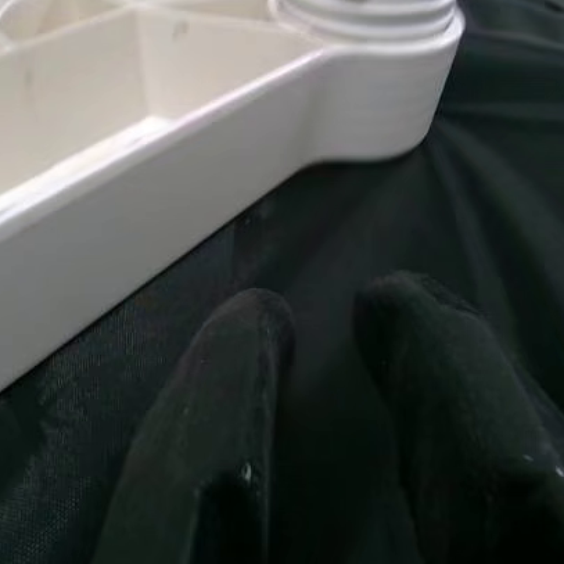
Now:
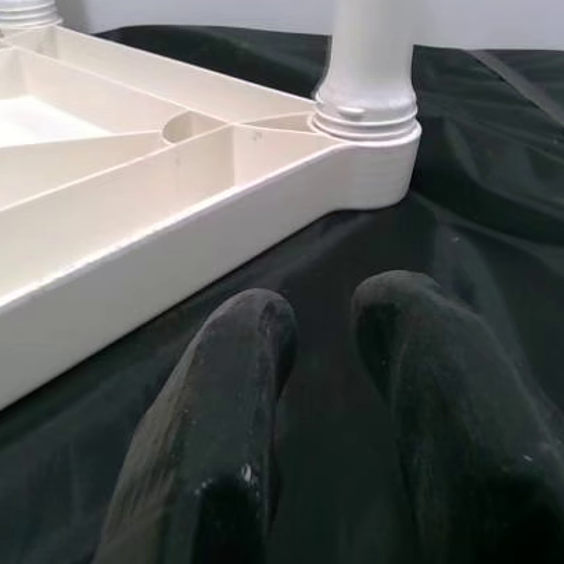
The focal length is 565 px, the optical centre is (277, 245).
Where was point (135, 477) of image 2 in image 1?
on the gripper
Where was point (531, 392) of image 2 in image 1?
on the gripper
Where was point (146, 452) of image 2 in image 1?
on the gripper
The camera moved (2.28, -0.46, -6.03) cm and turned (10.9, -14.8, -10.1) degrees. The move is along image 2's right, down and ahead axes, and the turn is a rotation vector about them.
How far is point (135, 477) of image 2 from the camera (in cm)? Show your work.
Same point in image 1: it moves with the camera, so can't triangulate
Depth by eye ≈ 6.1 cm
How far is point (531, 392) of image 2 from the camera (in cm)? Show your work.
Same point in image 1: it moves with the camera, so can't triangulate
Depth by eye ≈ 6.3 cm
